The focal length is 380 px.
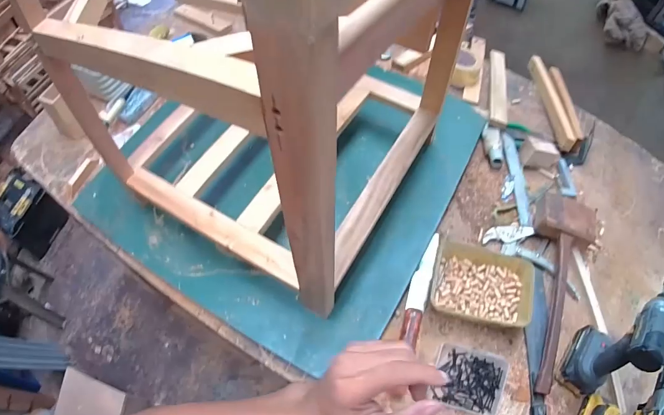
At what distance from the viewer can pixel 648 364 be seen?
348 millimetres

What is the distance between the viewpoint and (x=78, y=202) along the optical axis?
70.9 centimetres

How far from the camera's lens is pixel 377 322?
565 mm

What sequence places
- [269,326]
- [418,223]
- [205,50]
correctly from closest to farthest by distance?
[205,50] < [269,326] < [418,223]

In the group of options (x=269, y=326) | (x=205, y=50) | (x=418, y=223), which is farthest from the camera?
(x=418, y=223)

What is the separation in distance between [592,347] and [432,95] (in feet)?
1.692

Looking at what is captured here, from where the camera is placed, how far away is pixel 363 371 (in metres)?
0.272

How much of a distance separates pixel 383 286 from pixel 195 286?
1.013 feet

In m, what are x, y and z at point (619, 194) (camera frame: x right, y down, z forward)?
(0.716, -0.051, 0.762)

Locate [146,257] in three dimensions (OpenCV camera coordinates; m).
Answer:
(-0.334, 0.084, 0.628)

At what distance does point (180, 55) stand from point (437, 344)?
550 mm

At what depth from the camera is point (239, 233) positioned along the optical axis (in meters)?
0.552

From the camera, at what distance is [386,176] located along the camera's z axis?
60.2cm

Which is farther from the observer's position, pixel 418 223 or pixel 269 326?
pixel 418 223

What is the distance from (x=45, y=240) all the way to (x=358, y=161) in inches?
71.03

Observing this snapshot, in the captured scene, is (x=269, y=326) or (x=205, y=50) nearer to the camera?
(x=205, y=50)

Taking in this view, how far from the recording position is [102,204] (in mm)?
683

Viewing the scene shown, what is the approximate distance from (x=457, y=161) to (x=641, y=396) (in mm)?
625

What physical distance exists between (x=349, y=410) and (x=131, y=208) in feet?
1.924

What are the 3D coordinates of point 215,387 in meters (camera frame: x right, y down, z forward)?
(-0.454, 0.685, 1.313)

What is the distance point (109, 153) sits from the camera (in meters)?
0.546

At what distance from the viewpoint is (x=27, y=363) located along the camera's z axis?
1.239 m
